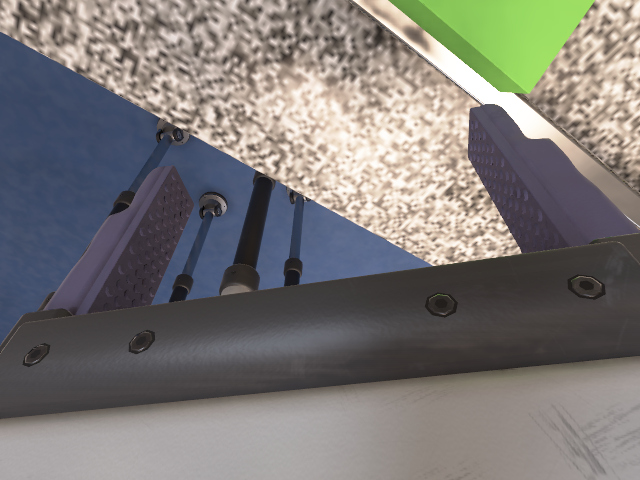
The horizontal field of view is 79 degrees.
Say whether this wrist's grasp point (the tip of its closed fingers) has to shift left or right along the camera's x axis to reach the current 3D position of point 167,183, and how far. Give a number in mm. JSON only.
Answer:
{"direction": "left", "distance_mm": 56}

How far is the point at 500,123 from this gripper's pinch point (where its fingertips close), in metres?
0.064

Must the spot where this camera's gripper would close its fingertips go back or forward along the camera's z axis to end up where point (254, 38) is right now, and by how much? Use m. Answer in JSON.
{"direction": "forward", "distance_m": 0.030}

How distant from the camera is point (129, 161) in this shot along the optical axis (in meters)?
1.248

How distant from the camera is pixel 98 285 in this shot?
0.338ft

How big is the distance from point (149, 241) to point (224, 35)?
110mm

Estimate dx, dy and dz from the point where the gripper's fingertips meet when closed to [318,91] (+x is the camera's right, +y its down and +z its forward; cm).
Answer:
(0.0, -4.4, 4.6)

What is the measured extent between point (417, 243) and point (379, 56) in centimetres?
12.3

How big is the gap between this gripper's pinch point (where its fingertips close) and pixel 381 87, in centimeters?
7.1

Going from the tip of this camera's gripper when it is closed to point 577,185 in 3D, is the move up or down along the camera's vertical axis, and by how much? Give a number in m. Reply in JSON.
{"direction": "down", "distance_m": 0.018}

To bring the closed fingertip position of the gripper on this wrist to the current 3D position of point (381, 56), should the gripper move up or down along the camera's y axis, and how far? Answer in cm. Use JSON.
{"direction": "up", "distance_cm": 5.7}

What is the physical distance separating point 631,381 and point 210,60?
0.642 ft

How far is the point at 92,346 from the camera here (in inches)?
2.69

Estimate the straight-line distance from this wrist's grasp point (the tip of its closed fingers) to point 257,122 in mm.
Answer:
73

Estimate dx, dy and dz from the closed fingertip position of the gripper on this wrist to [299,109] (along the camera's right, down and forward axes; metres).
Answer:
(-0.010, -0.037, 0.052)

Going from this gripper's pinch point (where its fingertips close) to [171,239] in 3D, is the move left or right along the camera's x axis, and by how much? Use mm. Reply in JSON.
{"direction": "left", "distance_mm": 54}

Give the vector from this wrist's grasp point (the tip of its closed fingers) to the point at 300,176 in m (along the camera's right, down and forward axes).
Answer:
(-0.011, -0.007, 0.078)

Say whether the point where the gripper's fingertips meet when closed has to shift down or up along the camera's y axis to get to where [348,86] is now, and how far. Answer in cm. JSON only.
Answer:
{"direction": "up", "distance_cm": 4.6}

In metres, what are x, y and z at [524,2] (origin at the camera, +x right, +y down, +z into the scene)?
(0.076, -0.088, 0.144)

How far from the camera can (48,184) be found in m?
1.308
